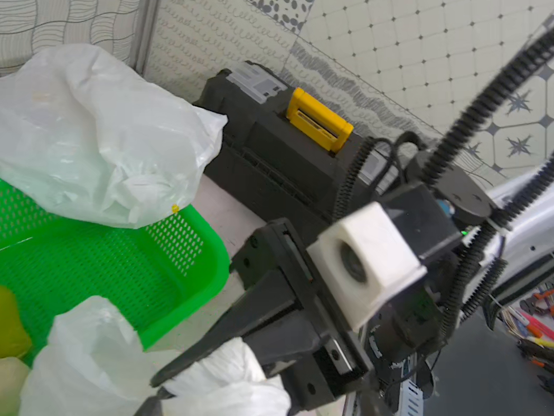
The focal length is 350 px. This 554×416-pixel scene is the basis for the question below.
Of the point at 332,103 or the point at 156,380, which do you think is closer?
the point at 156,380

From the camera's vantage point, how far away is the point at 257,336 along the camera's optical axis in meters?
0.181

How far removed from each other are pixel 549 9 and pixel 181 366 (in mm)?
733

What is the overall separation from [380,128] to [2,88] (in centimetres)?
65.9

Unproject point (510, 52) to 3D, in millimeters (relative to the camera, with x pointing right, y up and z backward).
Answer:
(398, 249, -630)

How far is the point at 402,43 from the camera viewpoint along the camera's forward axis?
681mm

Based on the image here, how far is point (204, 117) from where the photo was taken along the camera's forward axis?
1.926 feet

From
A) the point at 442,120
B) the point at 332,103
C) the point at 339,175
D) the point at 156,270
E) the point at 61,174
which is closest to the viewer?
the point at 61,174

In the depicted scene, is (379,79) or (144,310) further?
(379,79)

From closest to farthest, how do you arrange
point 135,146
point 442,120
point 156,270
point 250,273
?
point 250,273
point 135,146
point 156,270
point 442,120

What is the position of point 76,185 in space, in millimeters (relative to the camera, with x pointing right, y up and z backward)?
(-252, 26, -436)

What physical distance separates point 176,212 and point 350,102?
1.509ft

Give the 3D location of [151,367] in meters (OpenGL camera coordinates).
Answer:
(-0.063, -0.074, -0.173)

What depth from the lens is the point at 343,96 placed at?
764mm

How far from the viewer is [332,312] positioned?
0.680ft

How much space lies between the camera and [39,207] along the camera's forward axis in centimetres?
45.9

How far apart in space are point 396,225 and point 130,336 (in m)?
0.145

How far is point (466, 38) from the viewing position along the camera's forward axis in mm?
642

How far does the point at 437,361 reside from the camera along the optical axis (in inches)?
26.88

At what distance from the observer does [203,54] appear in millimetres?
835

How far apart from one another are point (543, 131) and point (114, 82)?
0.741 meters

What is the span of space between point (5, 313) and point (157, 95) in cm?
32.0

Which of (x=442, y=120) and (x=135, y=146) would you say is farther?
(x=442, y=120)
